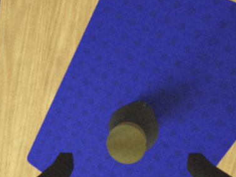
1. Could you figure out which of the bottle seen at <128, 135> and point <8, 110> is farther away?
point <8, 110>
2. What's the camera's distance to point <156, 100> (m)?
approximately 0.268m
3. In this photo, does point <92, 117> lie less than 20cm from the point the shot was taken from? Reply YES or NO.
NO
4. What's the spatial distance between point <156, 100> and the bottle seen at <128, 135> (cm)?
approximately 17.6cm
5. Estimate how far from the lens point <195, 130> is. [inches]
approximately 9.9in
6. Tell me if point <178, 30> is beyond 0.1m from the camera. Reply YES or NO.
YES
